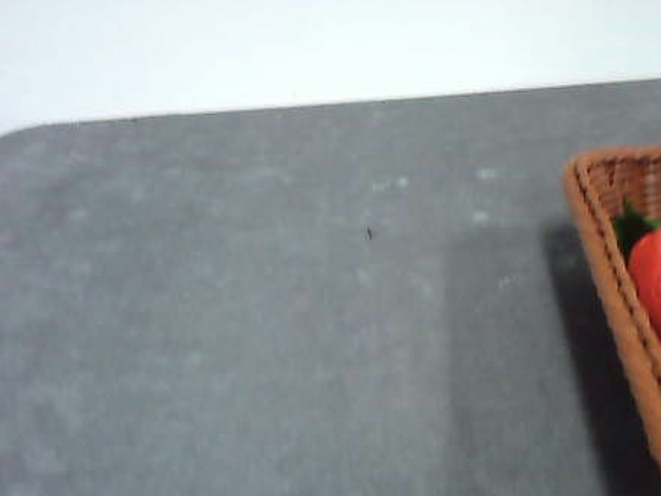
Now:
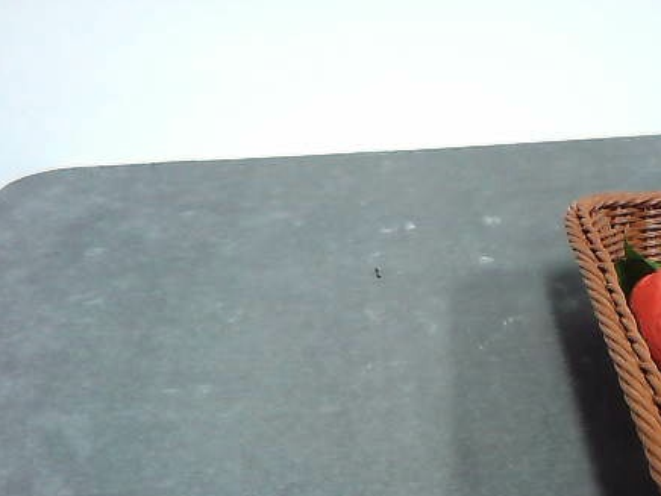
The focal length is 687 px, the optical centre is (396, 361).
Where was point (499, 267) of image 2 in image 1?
[494, 225]
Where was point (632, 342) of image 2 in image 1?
[631, 310]
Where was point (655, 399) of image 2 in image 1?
[654, 371]
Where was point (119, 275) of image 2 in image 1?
[104, 238]
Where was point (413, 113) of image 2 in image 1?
[404, 60]
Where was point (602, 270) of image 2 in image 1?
[600, 233]
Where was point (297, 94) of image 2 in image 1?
[283, 42]
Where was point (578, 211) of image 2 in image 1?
[576, 169]
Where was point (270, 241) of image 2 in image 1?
[259, 200]
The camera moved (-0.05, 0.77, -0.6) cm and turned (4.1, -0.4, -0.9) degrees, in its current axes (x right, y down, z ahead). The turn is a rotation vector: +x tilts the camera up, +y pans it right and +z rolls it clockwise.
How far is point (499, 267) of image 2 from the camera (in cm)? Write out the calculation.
Match in image 1: (494, 225)
Lens distortion: small
With the camera's turn undone = (494, 225) rotated by (-4.1, 0.4, 0.9) degrees = (499, 277)
Parallax in y = 277 - 267 = 10 px
Pixels from centre = 277 - 361 = -84 px
Depth = (focal length * move down - pixels from centre * move ahead) / parallax = (687 * 0.77 - (-84) * (-0.6)) / 10 = (528.99 - 50.4) / 10 = 478.59 / 10 = 47.9 cm
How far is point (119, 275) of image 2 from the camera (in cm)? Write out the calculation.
Match in image 1: (104, 238)
Lens distortion: small
With the camera's turn undone = (104, 238) rotated by (-4.1, 0.4, 0.9) degrees = (114, 284)
Parallax in y = 284 - 275 = 9 px, too small to triangulate
Estimated depth ≈ 49.1 cm
